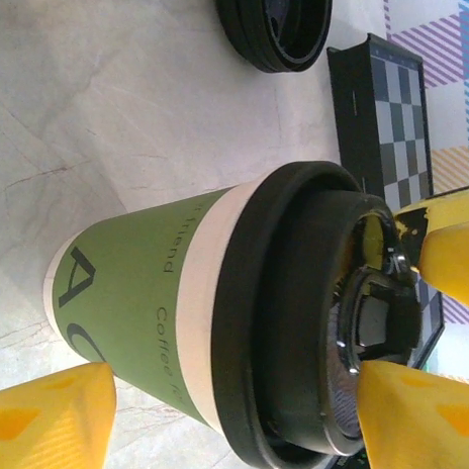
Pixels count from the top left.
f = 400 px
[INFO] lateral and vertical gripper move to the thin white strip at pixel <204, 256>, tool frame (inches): left: 0.3 / up: 0.9
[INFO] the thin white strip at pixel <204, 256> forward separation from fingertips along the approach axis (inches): 0.7
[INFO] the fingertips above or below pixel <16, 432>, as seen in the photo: above
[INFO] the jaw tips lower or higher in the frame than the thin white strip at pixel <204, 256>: lower
